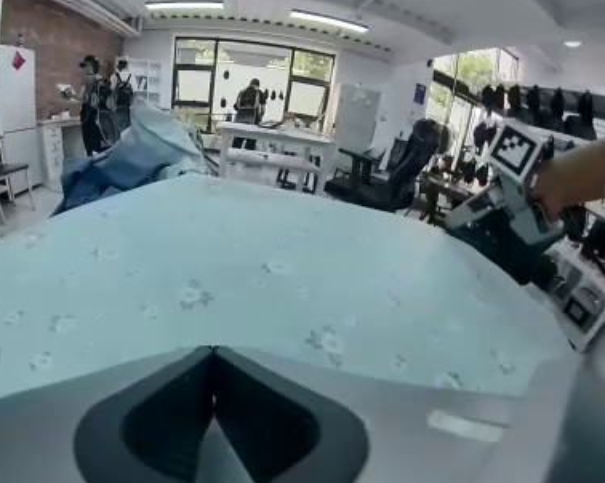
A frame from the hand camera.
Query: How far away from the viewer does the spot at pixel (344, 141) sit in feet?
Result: The camera sees the spot at pixel (344, 141) at a depth of 17 ft.
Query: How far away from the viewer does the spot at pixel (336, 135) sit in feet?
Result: The camera sees the spot at pixel (336, 135) at a depth of 17 ft.
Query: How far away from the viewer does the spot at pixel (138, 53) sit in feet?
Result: The camera sees the spot at pixel (138, 53) at a depth of 11 ft.
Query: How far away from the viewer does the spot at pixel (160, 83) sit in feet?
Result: The camera sees the spot at pixel (160, 83) at a depth of 12 ft.
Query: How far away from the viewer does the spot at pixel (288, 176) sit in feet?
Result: The camera sees the spot at pixel (288, 176) at a depth of 13 ft.
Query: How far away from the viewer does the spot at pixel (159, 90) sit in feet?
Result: The camera sees the spot at pixel (159, 90) at a depth of 12 ft.
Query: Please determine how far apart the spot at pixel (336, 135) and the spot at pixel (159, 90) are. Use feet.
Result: Taking depth into account, the spot at pixel (336, 135) and the spot at pixel (159, 90) are 13 ft apart.
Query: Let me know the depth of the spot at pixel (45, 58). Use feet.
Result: The spot at pixel (45, 58) has a depth from the camera of 5 ft.
